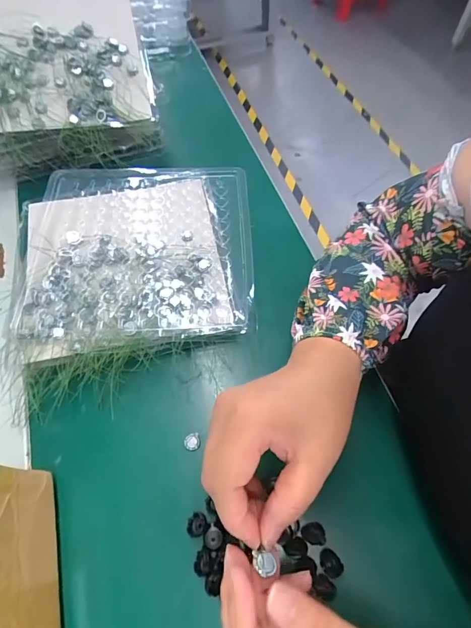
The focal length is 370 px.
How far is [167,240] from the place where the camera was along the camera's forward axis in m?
0.368

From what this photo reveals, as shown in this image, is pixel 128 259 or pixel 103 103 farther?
pixel 103 103

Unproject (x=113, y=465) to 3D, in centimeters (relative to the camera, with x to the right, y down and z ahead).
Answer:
(-9.7, 12.1, 29.2)

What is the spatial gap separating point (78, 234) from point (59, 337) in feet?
0.372

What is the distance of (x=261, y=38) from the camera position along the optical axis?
91.26 inches

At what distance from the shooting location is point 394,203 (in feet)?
1.045

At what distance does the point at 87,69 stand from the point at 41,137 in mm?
96

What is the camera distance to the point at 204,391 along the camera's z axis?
1.061 feet

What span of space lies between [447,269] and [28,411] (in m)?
0.362

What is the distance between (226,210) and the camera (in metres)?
0.383

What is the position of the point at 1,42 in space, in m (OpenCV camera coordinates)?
(-0.270, -0.314, 0.421)

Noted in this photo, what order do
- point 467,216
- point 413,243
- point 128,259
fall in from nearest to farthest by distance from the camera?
point 467,216 → point 413,243 → point 128,259

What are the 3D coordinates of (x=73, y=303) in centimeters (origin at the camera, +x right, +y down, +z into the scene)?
(-14.9, -1.0, 33.5)

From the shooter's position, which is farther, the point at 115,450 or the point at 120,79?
the point at 120,79

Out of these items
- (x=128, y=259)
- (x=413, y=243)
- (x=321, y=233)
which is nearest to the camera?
(x=413, y=243)

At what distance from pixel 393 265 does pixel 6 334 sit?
0.339 m

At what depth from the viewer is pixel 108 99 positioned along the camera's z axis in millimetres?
418

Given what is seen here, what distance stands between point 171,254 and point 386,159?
62.34 inches

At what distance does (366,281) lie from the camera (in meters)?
0.294

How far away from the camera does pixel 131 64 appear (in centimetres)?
43.5

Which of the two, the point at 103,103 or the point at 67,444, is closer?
the point at 67,444

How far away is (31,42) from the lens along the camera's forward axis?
425 mm

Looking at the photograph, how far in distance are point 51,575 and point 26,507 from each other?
0.158 ft
